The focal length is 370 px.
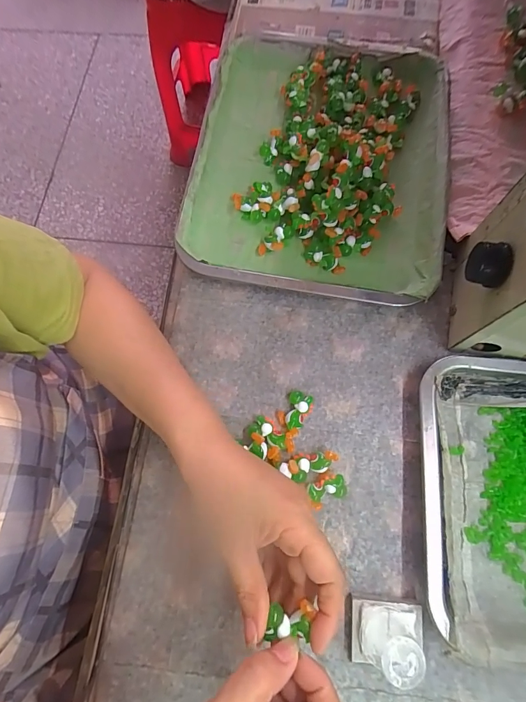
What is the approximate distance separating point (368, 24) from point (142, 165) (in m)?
1.118

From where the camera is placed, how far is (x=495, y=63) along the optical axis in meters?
0.406

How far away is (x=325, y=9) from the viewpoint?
18.70 inches

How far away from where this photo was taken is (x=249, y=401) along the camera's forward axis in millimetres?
325

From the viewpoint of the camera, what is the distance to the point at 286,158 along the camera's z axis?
376 millimetres

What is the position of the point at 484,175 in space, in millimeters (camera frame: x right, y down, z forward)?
(218, -172, 367)

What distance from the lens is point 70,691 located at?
14.69 inches

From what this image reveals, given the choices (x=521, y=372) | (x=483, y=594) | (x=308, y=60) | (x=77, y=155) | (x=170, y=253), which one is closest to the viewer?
(x=483, y=594)

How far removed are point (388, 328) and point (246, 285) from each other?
137 mm

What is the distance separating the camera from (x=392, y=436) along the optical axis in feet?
1.031

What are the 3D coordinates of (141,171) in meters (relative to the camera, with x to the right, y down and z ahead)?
(-0.445, -0.655, 1.366)

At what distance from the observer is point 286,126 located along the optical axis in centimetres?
39.4

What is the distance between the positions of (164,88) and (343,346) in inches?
46.99

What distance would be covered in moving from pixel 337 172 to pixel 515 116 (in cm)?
21.9

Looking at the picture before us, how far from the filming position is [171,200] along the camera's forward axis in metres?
1.295

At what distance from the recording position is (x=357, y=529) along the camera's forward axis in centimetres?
29.5

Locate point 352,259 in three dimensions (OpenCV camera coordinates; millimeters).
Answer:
(86, -87, 358)

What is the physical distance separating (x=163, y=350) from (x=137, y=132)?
142.4 cm

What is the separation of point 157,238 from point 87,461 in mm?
1012

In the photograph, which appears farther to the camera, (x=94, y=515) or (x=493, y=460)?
(x=94, y=515)

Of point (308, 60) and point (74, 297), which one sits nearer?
point (74, 297)

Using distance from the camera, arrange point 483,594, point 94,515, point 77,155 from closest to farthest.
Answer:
point 483,594
point 94,515
point 77,155

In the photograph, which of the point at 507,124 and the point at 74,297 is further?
the point at 507,124
